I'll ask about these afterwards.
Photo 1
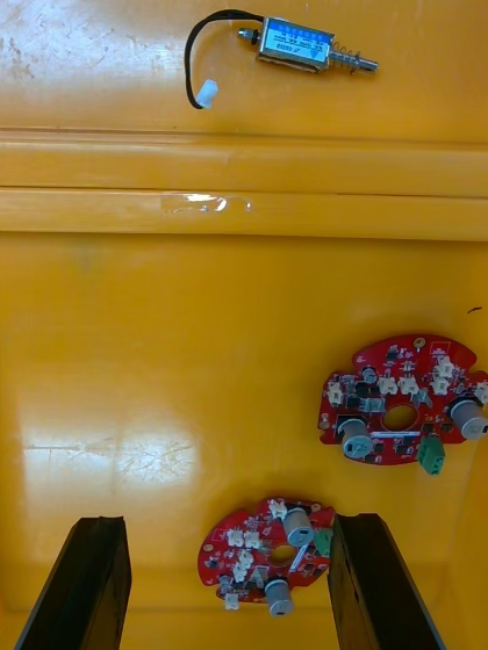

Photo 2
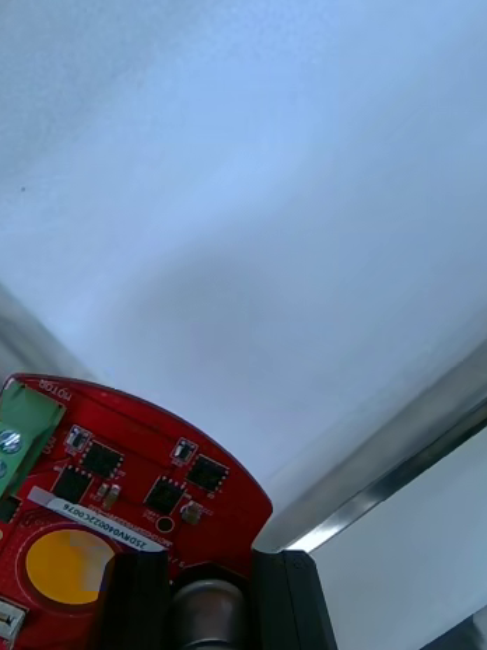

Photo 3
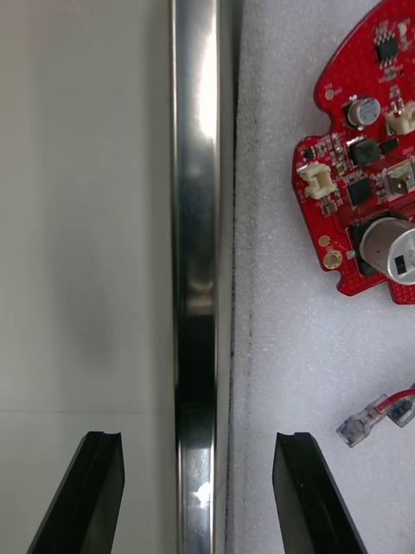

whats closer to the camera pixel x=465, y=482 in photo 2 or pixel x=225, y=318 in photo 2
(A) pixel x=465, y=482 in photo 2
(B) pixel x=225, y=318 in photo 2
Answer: B
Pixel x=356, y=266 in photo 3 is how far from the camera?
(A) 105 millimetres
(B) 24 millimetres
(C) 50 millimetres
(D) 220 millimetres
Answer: A
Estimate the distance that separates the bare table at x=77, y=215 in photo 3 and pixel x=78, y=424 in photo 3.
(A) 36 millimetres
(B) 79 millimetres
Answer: B
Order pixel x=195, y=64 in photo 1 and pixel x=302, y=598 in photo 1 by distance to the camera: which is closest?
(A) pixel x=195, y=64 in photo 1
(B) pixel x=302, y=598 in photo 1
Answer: A
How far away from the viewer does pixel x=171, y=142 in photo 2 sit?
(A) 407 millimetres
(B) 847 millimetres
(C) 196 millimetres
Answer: C
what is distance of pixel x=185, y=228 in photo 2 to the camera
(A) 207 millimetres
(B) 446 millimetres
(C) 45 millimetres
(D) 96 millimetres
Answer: A
